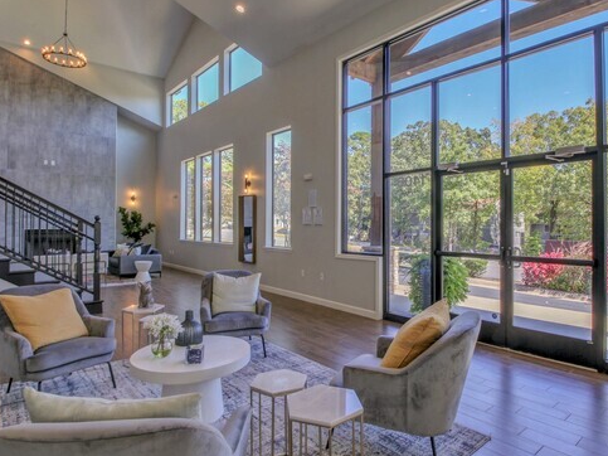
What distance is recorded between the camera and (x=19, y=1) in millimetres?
10262

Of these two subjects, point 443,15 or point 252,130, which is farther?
point 252,130

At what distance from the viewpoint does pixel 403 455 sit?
2.44 meters

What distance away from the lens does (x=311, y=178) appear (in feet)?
23.8

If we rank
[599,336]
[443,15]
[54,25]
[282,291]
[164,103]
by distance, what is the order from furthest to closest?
[164,103] → [54,25] → [282,291] → [443,15] → [599,336]

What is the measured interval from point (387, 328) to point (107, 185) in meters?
10.0

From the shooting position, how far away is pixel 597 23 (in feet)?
12.4

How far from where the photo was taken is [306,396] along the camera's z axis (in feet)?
6.81

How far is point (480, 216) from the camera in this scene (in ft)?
15.7

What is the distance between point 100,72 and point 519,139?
1186 cm

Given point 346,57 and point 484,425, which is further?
point 346,57

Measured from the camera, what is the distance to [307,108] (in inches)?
287

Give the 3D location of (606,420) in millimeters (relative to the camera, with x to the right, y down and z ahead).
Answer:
(2197, 1396, 2763)

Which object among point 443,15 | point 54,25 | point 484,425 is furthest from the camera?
point 54,25

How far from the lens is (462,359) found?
2279 millimetres

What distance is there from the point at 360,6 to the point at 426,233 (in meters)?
3.56

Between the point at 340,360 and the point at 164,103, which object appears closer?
the point at 340,360

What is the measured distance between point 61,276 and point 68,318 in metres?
2.77

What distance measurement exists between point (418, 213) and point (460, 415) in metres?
3.08

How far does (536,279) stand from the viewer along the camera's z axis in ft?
13.9

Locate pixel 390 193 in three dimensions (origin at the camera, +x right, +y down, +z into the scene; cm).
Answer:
(132, -52, 598)

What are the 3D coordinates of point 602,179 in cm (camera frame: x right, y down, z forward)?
(293, -48, 373)

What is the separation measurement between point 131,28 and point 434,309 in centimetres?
1208
